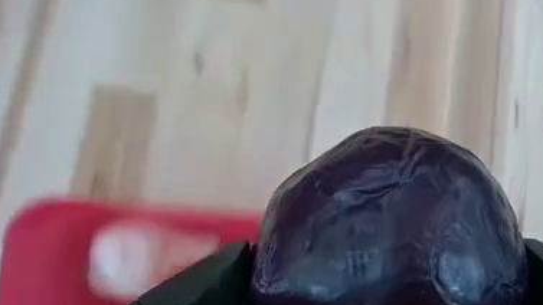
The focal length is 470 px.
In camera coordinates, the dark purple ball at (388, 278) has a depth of 3.3in.
